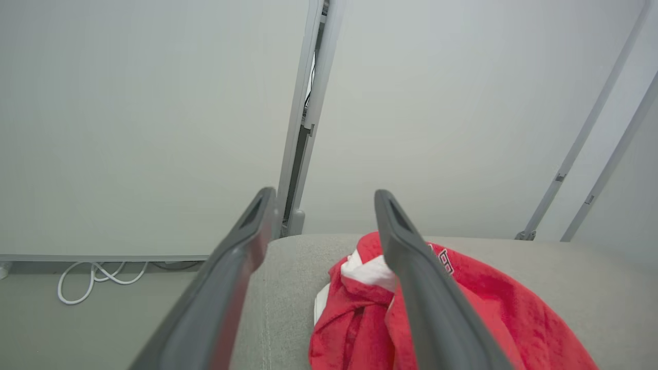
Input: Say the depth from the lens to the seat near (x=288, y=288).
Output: About 342 mm.
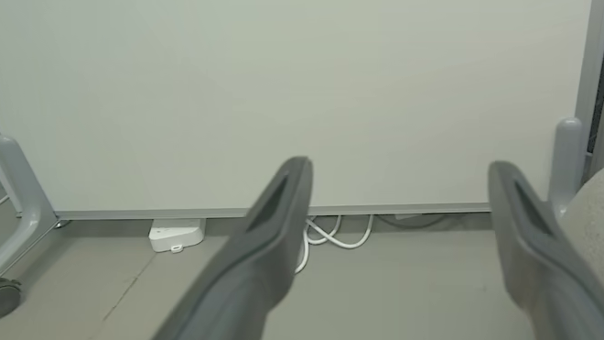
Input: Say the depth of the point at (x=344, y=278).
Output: About 782 mm.
